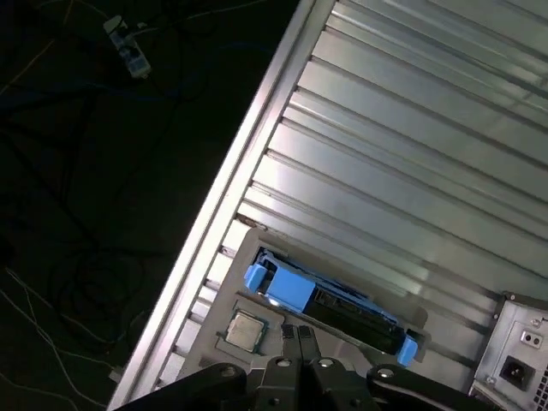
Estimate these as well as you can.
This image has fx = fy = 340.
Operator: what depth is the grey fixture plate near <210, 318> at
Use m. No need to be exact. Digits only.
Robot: 0.36
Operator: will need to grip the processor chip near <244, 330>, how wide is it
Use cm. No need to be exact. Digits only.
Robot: 4
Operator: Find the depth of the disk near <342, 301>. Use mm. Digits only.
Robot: 220
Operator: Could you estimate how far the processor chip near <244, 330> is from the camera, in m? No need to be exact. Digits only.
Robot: 0.35
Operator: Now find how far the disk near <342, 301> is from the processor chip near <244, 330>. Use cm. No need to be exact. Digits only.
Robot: 16
